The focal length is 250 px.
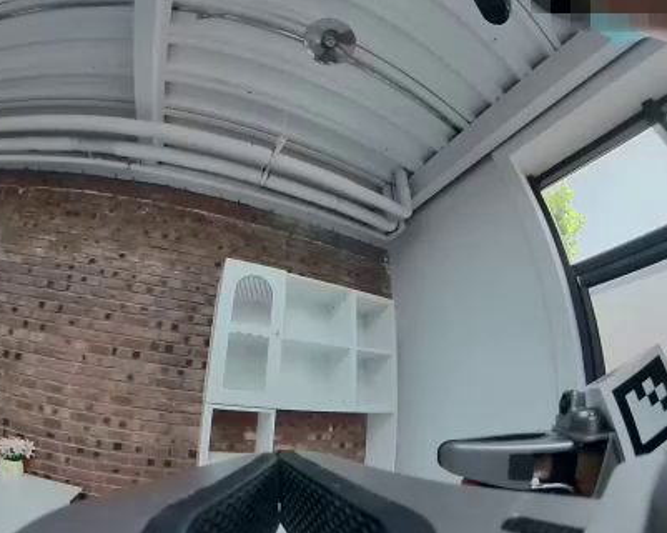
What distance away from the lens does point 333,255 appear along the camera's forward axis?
1.83m

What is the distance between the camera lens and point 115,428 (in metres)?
0.70

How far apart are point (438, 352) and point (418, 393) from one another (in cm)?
29.8

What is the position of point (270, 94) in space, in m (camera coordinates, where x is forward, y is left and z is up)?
(1.356, 0.314, 1.026)

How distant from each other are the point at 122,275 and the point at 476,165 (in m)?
2.22

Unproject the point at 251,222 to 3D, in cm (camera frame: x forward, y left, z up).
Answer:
(159.5, 51.7, 30.1)

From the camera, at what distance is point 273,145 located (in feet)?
5.51

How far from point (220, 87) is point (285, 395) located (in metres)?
1.75

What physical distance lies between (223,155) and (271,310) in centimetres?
98.2

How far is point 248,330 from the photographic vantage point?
967mm

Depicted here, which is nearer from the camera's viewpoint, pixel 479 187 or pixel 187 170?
pixel 187 170

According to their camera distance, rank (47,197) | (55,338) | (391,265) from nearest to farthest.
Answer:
(55,338) < (47,197) < (391,265)

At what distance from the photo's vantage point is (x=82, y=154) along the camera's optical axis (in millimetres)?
1017

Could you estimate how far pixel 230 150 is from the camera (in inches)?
48.06

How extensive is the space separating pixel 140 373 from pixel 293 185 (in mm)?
1345

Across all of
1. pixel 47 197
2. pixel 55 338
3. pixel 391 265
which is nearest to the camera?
pixel 55 338

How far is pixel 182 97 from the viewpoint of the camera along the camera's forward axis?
1262 mm

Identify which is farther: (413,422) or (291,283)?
(413,422)

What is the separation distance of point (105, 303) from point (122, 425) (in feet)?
2.05

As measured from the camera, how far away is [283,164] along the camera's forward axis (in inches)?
53.10

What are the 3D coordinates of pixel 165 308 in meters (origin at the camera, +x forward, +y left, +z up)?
(1.081, 0.850, -0.193)

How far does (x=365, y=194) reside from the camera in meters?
1.57

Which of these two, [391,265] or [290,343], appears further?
[391,265]
